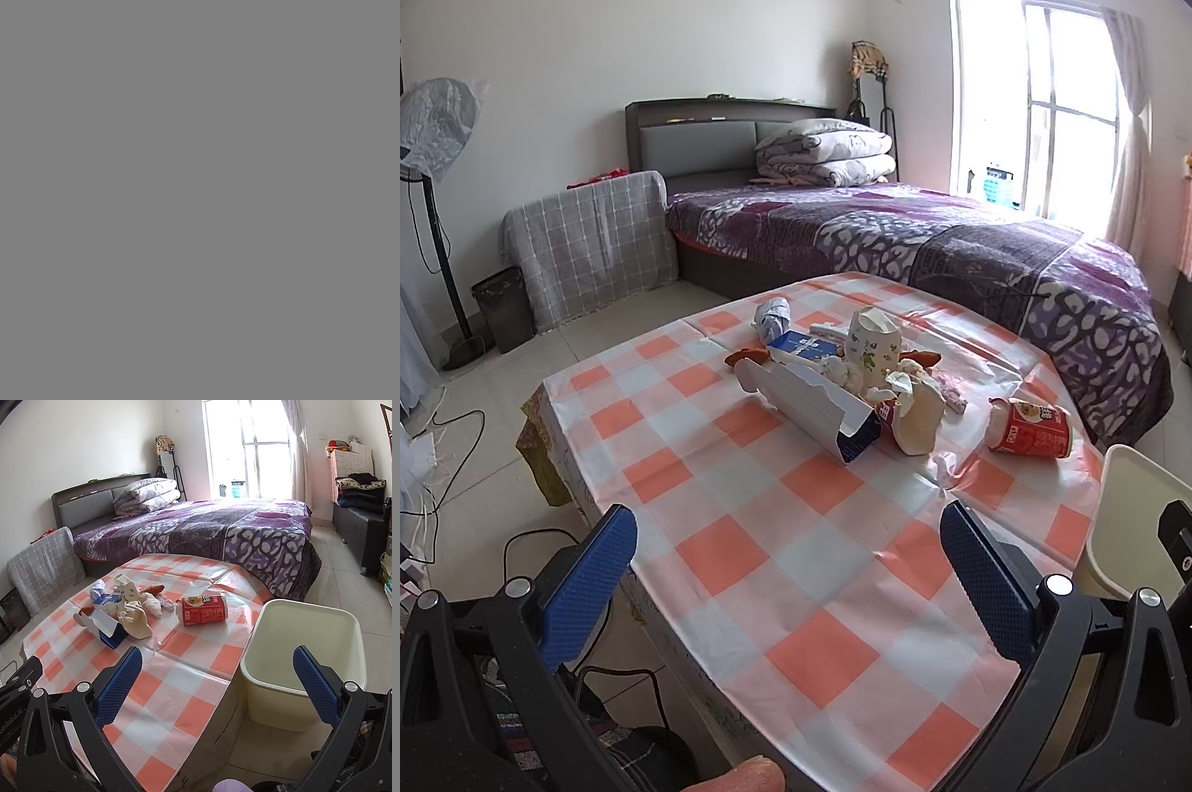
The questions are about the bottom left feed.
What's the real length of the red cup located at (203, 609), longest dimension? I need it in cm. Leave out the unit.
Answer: 10.1
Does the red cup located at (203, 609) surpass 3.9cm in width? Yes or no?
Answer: Yes
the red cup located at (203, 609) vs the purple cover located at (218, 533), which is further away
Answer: purple cover
